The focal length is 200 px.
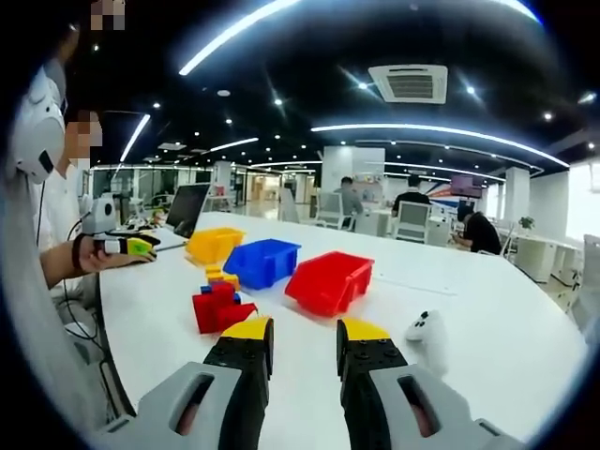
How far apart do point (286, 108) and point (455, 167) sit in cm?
477.6

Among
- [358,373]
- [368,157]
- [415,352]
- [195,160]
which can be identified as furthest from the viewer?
[195,160]

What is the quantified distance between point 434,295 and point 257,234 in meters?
0.814

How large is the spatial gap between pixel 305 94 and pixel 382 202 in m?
2.603

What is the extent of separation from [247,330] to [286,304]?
30.8 centimetres

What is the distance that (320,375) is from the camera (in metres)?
0.202

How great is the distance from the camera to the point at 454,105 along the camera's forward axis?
2018 mm

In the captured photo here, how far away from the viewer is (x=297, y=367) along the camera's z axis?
0.214 metres

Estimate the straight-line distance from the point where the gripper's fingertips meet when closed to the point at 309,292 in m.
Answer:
0.232

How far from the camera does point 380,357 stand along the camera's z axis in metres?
0.064

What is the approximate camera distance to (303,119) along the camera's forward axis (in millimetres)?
3766

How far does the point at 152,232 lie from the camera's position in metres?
0.777

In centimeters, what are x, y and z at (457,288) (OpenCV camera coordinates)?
(43.6, 17.6, 42.3)

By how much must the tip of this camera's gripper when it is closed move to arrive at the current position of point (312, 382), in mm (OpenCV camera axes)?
(-2, 137, 63)

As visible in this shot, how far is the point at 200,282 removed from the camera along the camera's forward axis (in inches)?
16.56

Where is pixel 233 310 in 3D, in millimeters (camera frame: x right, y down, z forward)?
(-105, 125, 262)

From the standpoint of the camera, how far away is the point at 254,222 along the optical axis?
4.392ft

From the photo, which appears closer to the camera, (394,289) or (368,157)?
(394,289)

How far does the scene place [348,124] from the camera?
3790mm

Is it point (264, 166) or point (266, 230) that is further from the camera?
point (264, 166)

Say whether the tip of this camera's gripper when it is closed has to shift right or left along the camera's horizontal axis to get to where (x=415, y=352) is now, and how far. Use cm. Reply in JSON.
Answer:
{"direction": "right", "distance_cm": 16.2}

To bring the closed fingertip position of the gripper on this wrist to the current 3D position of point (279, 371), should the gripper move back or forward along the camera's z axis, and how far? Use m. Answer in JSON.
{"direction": "forward", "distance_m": 0.077}

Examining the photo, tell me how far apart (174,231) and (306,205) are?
4400 millimetres

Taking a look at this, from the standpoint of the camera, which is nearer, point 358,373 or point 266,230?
point 358,373

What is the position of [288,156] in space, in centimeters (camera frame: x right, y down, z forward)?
(-43.3, -185.8, 495.7)

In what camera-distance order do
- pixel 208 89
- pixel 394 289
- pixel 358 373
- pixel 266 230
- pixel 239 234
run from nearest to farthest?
pixel 358 373, pixel 394 289, pixel 239 234, pixel 266 230, pixel 208 89

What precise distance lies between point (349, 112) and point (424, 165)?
9.438 feet
